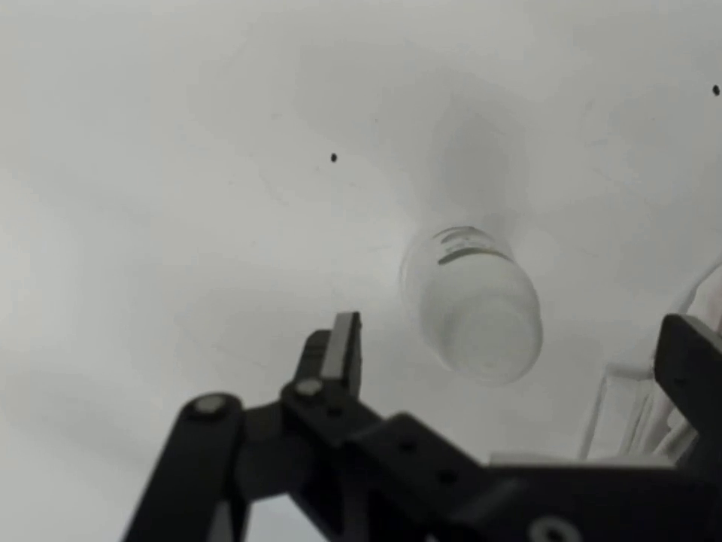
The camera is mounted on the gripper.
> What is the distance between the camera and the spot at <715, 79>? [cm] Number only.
19.0
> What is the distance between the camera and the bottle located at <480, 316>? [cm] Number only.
13.9
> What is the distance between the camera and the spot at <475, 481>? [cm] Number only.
8.4
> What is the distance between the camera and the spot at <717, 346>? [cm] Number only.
13.0
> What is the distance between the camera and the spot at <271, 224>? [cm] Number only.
21.8
